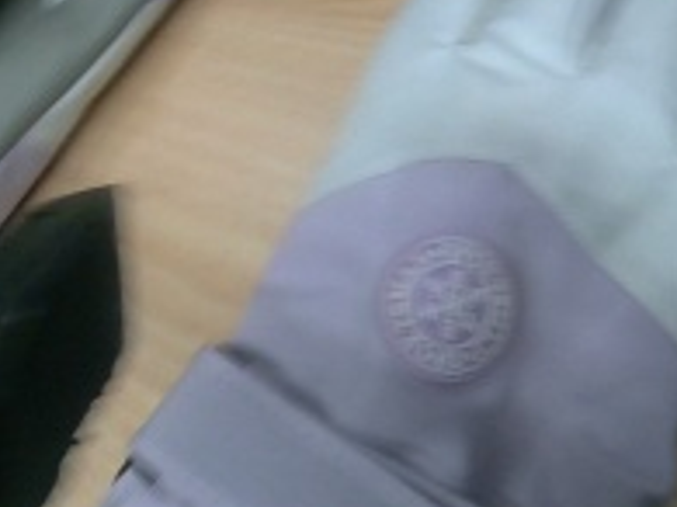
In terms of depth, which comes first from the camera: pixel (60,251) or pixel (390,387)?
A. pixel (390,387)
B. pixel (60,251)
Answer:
B.
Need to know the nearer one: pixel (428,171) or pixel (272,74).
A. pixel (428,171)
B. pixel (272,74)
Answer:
A.
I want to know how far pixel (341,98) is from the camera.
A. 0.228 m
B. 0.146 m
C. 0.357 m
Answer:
A.
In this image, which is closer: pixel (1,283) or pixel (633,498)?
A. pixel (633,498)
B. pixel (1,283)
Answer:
B.
